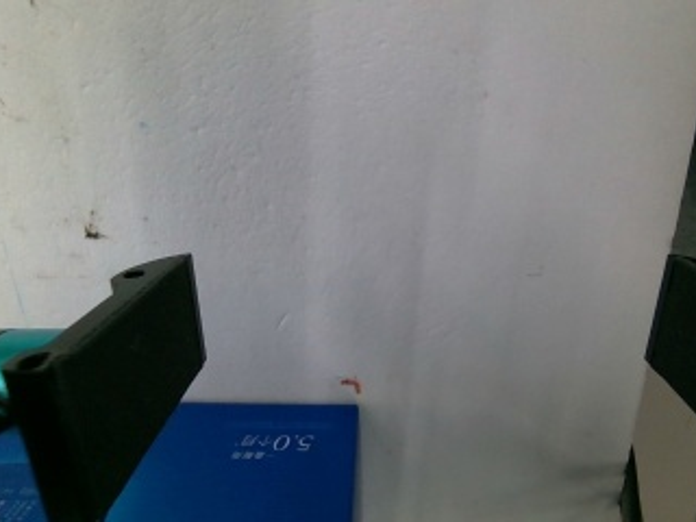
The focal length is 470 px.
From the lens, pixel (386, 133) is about 7.6 in away.
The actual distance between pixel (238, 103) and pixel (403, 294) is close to 4.2 in.
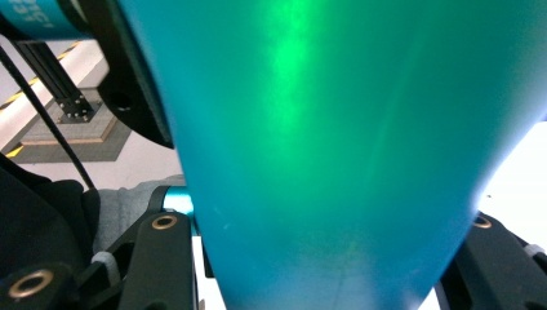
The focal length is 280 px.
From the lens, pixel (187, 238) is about 2.7 in away.
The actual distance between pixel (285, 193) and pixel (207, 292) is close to 7.0 in.
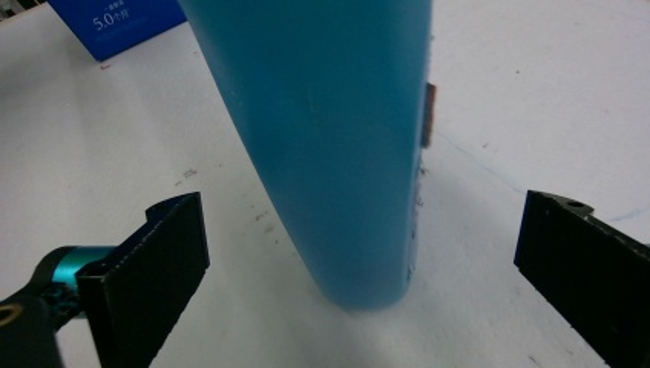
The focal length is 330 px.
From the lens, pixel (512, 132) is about 7.8 in away.
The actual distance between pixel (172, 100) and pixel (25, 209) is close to 4.9 in.
